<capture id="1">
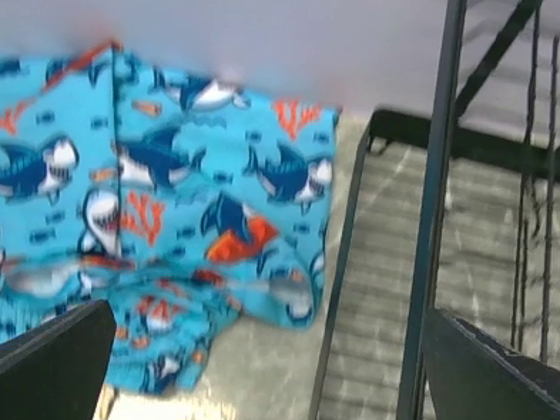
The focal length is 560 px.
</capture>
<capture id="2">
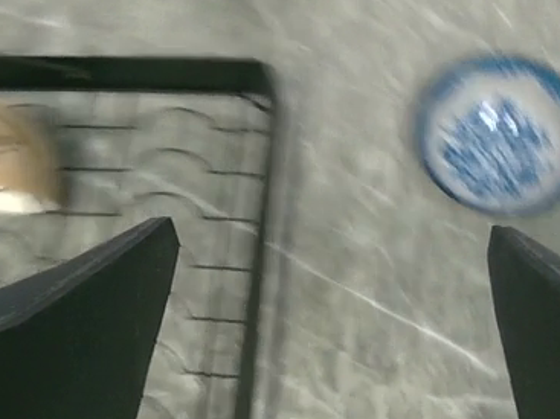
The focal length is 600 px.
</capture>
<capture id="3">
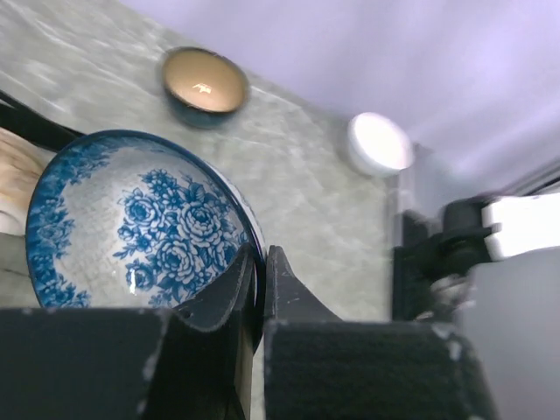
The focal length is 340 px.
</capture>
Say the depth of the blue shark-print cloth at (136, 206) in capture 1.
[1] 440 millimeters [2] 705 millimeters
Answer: 1
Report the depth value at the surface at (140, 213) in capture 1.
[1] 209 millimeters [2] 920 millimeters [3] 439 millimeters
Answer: 3
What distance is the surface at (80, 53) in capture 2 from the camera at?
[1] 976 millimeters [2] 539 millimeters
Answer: 2
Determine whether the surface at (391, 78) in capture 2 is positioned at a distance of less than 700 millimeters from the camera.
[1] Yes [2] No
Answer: 1
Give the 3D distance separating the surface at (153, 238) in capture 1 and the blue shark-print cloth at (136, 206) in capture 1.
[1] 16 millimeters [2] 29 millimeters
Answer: 2
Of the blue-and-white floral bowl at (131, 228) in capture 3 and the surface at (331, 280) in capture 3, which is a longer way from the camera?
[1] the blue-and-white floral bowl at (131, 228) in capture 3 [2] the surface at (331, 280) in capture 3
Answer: 2
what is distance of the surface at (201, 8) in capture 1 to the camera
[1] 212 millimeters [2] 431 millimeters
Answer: 2
